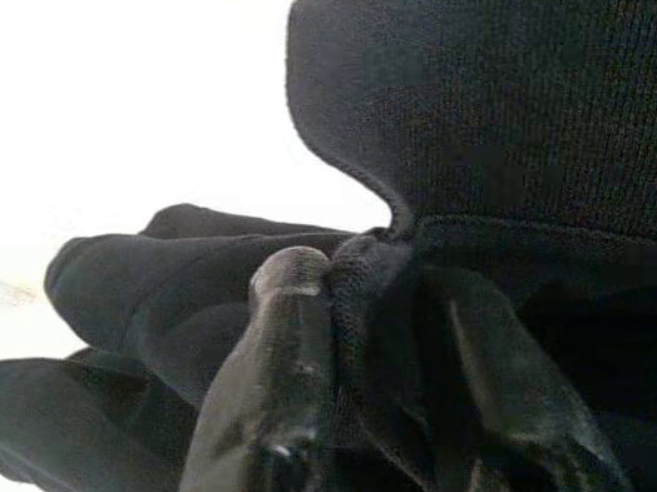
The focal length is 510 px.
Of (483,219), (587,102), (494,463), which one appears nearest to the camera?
(494,463)

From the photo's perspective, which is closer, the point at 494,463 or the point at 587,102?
the point at 494,463

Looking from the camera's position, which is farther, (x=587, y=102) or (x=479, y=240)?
(x=479, y=240)

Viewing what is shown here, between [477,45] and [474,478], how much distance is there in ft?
0.21

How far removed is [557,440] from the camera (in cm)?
5.7

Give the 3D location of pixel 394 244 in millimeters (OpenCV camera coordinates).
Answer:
(12, 0, 95)

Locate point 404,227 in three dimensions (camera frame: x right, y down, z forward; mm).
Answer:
(15, -4, 103)

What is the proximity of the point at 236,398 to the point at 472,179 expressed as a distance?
0.204ft

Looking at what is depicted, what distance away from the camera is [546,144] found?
3.45 inches

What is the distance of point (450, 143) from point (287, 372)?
0.181ft

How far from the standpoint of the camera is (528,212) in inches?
3.84

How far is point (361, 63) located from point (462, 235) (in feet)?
0.13

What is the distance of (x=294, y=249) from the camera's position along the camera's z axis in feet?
0.30

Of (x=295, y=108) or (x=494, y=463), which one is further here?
(x=295, y=108)

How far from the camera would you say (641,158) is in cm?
8.0

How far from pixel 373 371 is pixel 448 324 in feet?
0.05

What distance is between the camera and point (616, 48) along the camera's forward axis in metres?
0.07

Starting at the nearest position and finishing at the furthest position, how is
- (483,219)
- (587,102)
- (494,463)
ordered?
(494,463) → (587,102) → (483,219)

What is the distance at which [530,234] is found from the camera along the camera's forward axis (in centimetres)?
10.0

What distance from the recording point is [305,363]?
0.07 m

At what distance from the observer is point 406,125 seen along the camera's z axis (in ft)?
0.31

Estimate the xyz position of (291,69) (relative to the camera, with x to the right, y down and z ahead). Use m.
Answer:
(-0.008, -0.036, 0.103)
